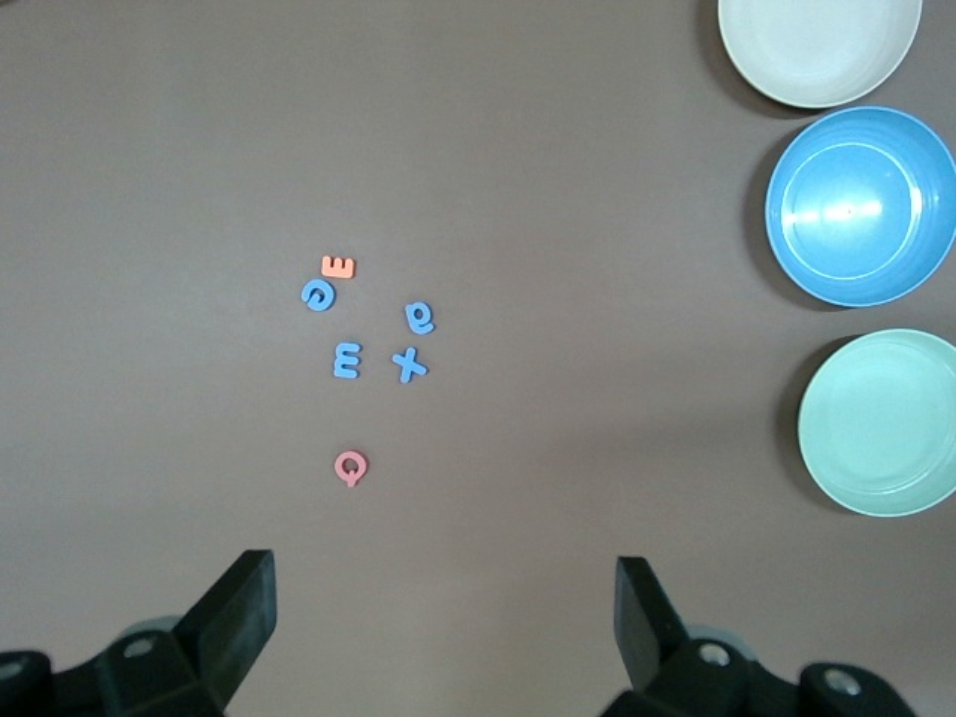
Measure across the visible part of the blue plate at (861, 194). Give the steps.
Real span: about 19.7 cm
Edge pixels: (860, 106), (860, 305)
Span in pixels = 305 - 106 = 199 px
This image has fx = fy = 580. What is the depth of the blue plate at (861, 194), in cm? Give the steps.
Distance = focal length * real span / span in pixels = 580 * 19.7 / 199 = 57.4 cm
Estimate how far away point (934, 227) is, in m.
0.588
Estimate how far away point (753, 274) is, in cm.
60.7
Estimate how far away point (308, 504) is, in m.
0.627
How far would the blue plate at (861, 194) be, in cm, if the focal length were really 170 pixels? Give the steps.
Distance = focal length * real span / span in pixels = 170 * 19.7 / 199 = 16.8 cm
